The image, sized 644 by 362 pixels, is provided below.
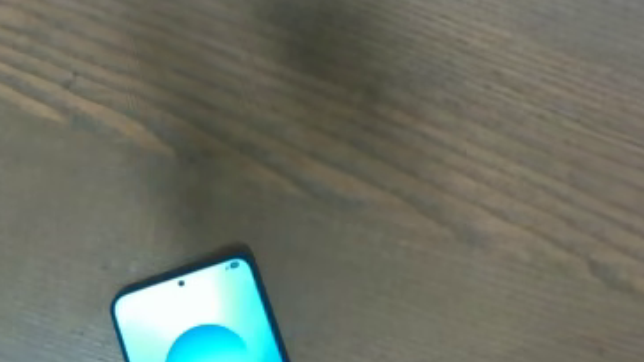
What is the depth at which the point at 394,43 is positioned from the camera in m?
0.352

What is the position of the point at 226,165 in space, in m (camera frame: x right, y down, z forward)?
(-0.053, -0.008, 0.311)

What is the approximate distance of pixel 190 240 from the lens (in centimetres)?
29.7

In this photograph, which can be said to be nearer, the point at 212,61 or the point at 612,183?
the point at 212,61

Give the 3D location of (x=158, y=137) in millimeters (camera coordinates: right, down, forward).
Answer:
(-89, -24, 306)

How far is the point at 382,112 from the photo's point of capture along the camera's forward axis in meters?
0.340

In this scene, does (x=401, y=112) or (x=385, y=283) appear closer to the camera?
(x=385, y=283)

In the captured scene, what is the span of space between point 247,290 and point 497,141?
17.1 centimetres

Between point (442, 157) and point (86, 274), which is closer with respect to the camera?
point (86, 274)

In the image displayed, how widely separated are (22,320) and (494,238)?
256 mm

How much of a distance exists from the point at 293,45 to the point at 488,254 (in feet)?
0.530

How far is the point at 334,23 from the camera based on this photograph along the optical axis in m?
0.347

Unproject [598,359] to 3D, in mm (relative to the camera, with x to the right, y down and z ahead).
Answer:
(150, 98, 334)

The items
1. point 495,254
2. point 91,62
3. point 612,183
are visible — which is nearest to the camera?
point 91,62

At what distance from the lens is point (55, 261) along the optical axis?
27.8 cm

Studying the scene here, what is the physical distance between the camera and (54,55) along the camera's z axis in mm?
303

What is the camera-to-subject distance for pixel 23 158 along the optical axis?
28.6 centimetres

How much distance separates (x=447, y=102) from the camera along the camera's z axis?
1.152ft

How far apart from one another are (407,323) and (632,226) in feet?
0.491

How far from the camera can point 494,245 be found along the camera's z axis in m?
0.336

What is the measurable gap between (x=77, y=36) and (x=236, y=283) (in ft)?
0.536

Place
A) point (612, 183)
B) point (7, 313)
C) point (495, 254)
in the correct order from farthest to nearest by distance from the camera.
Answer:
point (612, 183) > point (495, 254) > point (7, 313)

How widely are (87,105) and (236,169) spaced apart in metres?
0.088
